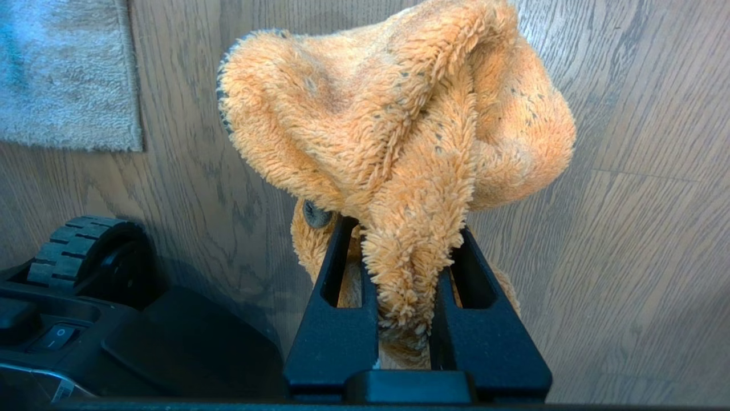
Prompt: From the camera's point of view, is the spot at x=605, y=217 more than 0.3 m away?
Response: yes

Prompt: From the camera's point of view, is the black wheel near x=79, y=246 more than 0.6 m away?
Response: no

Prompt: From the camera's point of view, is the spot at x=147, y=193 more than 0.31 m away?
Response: yes

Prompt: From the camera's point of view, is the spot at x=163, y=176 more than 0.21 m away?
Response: yes

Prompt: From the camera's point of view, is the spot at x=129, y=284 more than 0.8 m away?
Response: no

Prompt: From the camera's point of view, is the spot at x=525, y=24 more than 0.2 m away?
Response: yes

